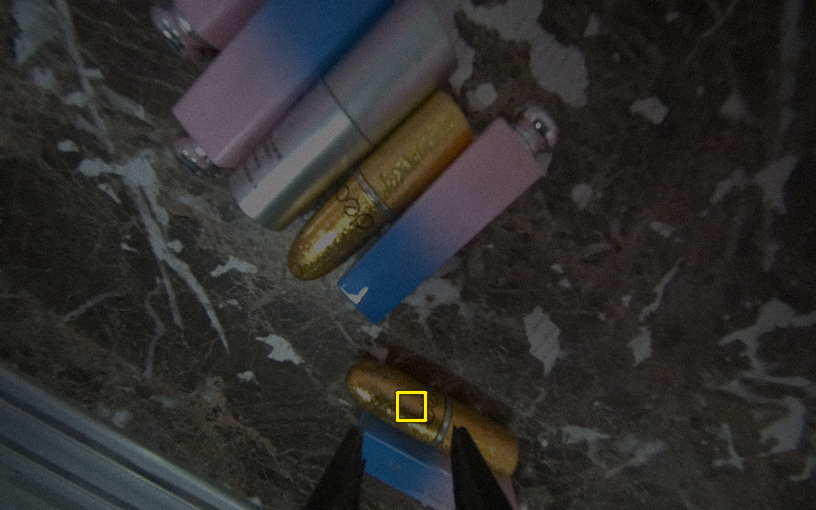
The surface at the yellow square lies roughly 14 mm from the fingertips.
